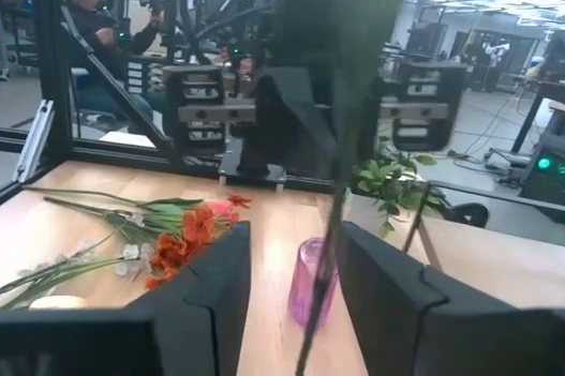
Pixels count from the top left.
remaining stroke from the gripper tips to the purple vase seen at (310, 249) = 22.2 cm
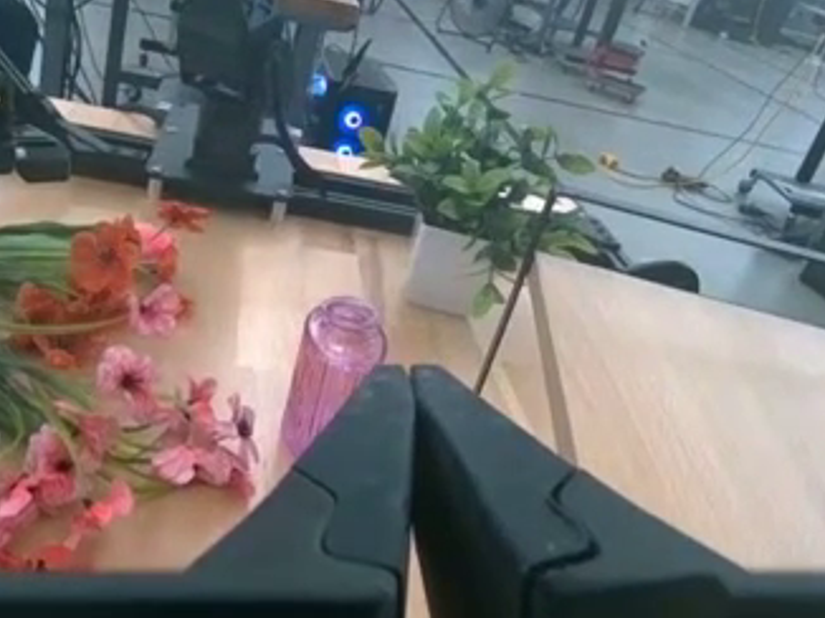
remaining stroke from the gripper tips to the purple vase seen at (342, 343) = 29.2 cm
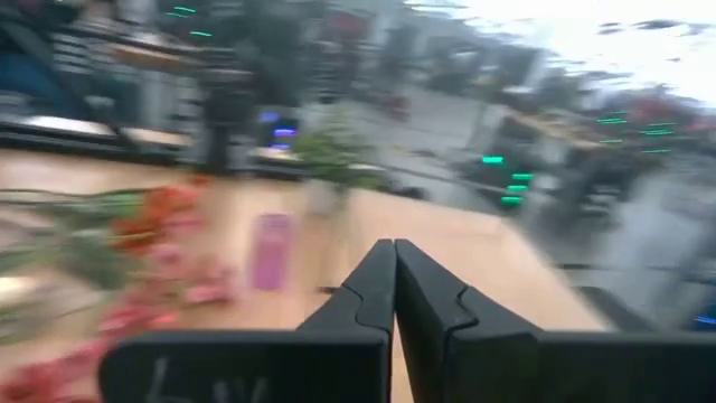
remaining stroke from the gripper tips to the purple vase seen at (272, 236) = 28.6 cm
